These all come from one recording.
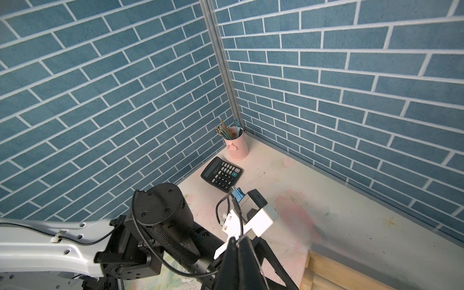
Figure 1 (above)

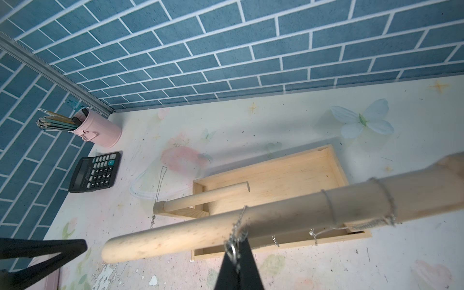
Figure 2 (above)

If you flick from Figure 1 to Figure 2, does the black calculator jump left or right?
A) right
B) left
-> B
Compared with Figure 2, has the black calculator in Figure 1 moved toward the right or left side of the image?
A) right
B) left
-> A
